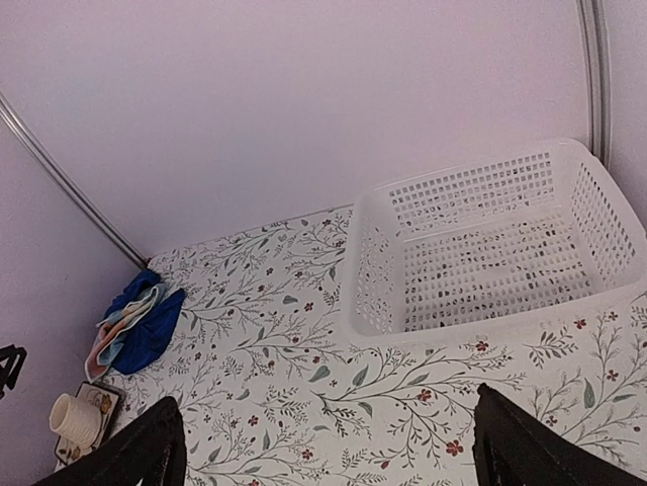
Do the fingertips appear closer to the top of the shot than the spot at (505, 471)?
yes
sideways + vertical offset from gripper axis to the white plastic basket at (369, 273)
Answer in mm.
right 57 mm, down 137 mm
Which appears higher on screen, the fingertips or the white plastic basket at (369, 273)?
the white plastic basket at (369, 273)
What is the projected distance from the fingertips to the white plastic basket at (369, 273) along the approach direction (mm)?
approximately 316 mm
